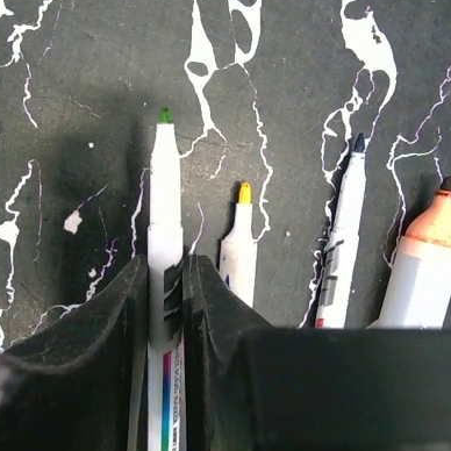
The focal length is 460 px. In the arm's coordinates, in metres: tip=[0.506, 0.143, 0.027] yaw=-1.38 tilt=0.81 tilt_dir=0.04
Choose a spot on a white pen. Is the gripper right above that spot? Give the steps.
White pen: pixel (343, 244)
Where the gripper would land: (167, 262)
Offset right in the picture ≈ 0.063 m
Offset up in the picture ≈ 0.004 m
Picture right, in the arm's axes = (cos(yaw), sin(yaw)) = (cos(-1.38), sin(-1.38)) = (0.190, -0.982)
Picture up, in the arm's axes = (-sin(yaw), cos(yaw)) = (0.982, 0.190)
Move = offset right × picture right + offset up × picture up = 0.063 × (0.190, -0.982) + 0.004 × (0.982, 0.190) = (0.016, -0.061) m
Target = tip + move = (0.506, 0.143) + (0.016, -0.061) = (0.522, 0.082) m
Distance to move = √(0.016² + (-0.061)²) = 0.063 m
Lined up (within 0.02 m)? 0.063 ≥ 0.02, so no
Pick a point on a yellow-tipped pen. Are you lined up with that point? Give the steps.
Yellow-tipped pen: pixel (244, 194)
Where the gripper would land: (167, 262)
Offset right in the picture ≈ 0.028 m
Offset up in the picture ≈ 0.022 m
Picture right, in the arm's axes = (cos(yaw), sin(yaw)) = (cos(-1.38), sin(-1.38)) = (0.190, -0.982)
Picture up, in the arm's axes = (-sin(yaw), cos(yaw)) = (0.982, 0.190)
Move = offset right × picture right + offset up × picture up = 0.028 × (0.190, -0.982) + 0.022 × (0.982, 0.190) = (0.027, -0.023) m
Target = tip + move = (0.506, 0.143) + (0.027, -0.023) = (0.533, 0.120) m
Distance to move = √(0.027² + (-0.023)²) = 0.035 m
Lined up (within 0.02 m)? 0.035 ≥ 0.02, so no
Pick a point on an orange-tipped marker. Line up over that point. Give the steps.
Orange-tipped marker: pixel (430, 247)
Where the gripper would land: (167, 262)
Offset right in the picture ≈ 0.095 m
Offset up in the picture ≈ 0.003 m
Picture right, in the arm's axes = (cos(yaw), sin(yaw)) = (cos(-1.38), sin(-1.38)) = (0.190, -0.982)
Picture up, in the arm's axes = (-sin(yaw), cos(yaw)) = (0.982, 0.190)
Move = offset right × picture right + offset up × picture up = 0.095 × (0.190, -0.982) + 0.003 × (0.982, 0.190) = (0.021, -0.093) m
Target = tip + move = (0.506, 0.143) + (0.021, -0.093) = (0.527, 0.050) m
Distance to move = √(0.021² + (-0.093)²) = 0.095 m
Lined up before moving (within 0.02 m)? 0.095 ≥ 0.02, so no
